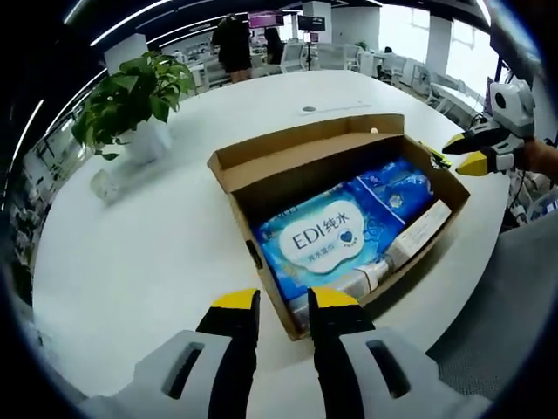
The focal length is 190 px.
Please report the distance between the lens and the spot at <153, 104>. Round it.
The camera is 10in from the spot at <153, 104>.
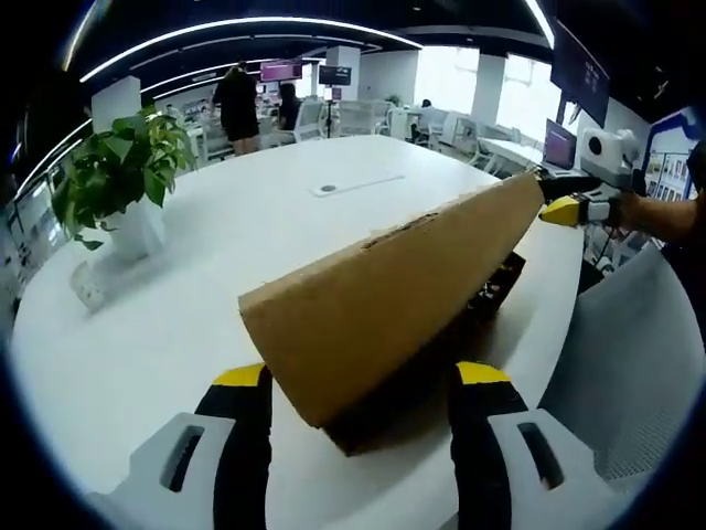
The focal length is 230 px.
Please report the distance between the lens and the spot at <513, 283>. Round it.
The camera is 9in from the spot at <513, 283>.
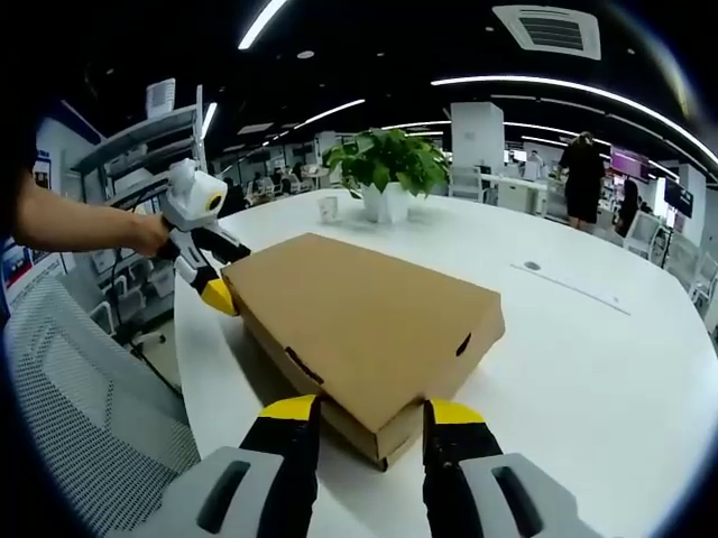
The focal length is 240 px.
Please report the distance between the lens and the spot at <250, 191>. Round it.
The camera is 191in from the spot at <250, 191>.
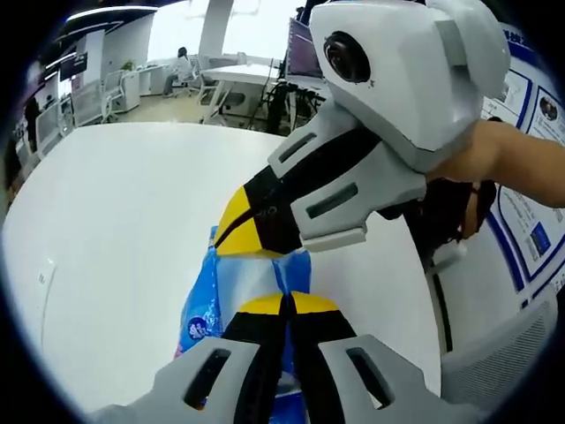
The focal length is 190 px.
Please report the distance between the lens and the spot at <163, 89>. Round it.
The camera is 107in from the spot at <163, 89>.
